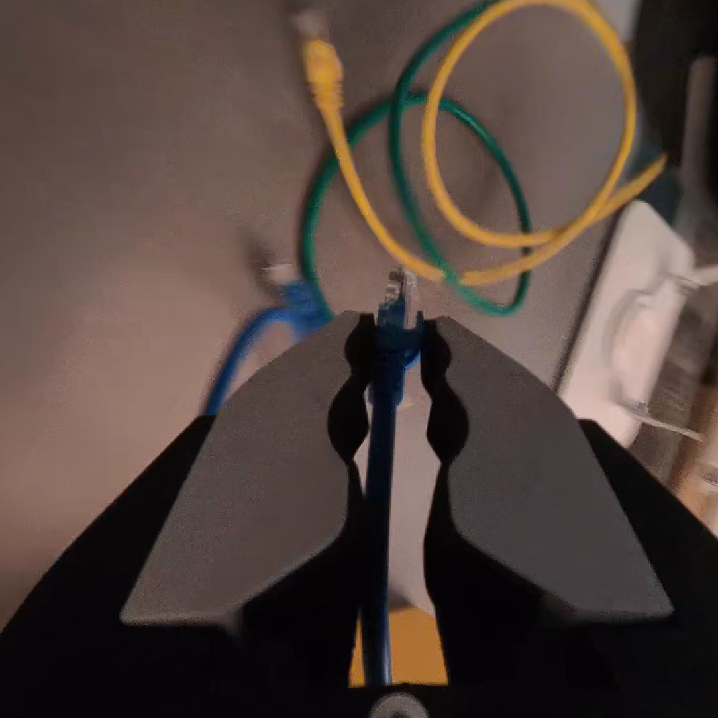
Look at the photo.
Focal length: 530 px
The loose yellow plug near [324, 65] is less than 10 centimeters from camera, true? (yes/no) No.
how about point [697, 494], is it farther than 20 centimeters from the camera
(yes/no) Yes.
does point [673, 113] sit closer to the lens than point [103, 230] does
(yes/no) Yes.
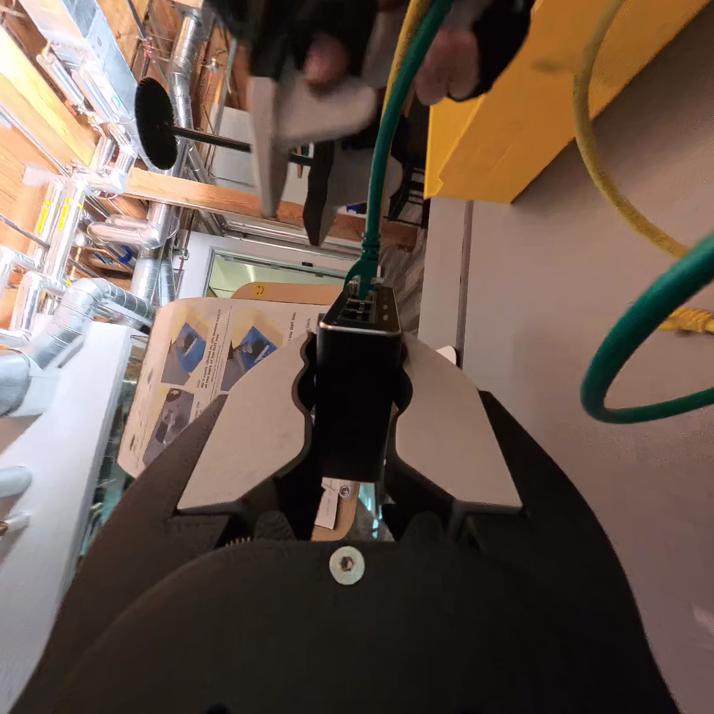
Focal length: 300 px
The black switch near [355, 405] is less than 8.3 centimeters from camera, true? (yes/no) No.
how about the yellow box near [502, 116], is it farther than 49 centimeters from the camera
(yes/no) No.
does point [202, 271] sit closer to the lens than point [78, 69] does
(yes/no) No.
